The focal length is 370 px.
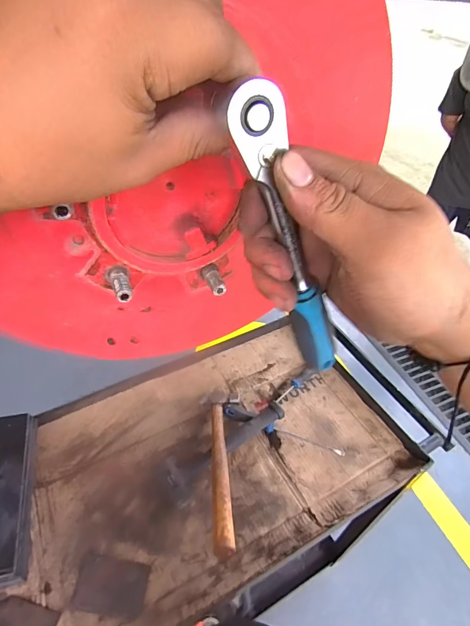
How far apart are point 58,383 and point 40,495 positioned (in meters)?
0.283

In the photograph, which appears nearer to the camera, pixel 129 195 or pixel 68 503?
pixel 129 195

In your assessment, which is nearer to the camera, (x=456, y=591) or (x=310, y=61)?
(x=310, y=61)

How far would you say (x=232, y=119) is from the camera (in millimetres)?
148

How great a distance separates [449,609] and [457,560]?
0.572ft

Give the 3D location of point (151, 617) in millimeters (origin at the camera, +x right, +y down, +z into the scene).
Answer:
(-126, 458, 556)

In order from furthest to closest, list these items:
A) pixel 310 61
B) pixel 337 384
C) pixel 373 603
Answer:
pixel 373 603 > pixel 337 384 > pixel 310 61

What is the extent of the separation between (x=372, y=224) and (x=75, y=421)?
2.606 feet

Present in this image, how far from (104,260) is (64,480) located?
63.1 cm

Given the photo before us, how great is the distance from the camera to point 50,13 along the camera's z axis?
0.346ft

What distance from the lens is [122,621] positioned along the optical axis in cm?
55.9

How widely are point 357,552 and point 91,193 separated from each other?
1.487 metres

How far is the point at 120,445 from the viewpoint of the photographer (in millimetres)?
758

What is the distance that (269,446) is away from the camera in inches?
30.06

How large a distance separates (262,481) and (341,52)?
693 mm

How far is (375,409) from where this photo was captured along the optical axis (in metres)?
0.804

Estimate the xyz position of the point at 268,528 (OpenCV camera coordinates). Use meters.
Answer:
(0.060, 0.383, 0.657)

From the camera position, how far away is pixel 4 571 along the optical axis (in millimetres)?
568

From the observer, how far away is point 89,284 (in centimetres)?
26.1

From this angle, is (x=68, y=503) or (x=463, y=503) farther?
(x=463, y=503)

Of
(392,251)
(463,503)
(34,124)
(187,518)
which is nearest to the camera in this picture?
(34,124)

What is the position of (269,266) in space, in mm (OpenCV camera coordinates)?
(18, -24, 193)

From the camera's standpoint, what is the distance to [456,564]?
130.6 centimetres
